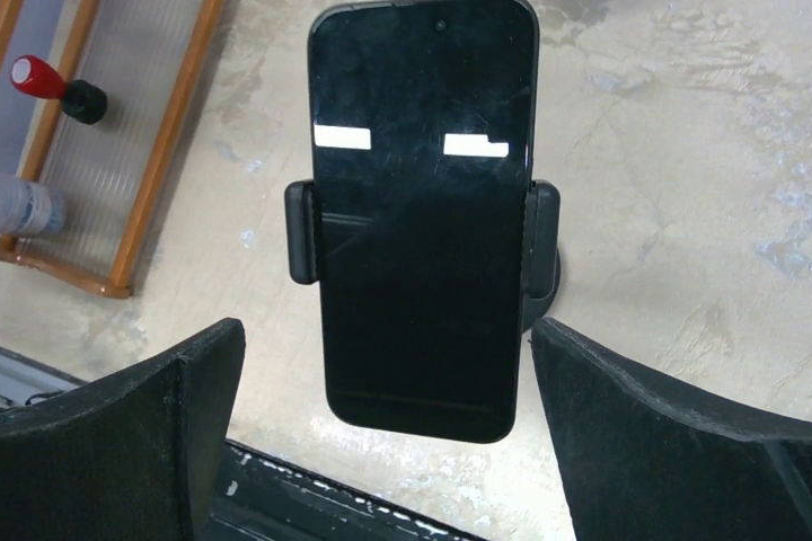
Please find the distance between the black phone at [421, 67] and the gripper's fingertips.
The black phone lies roughly 79 mm from the fingertips.
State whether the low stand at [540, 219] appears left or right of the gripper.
To bring the tool in line with the low stand, nudge it right.
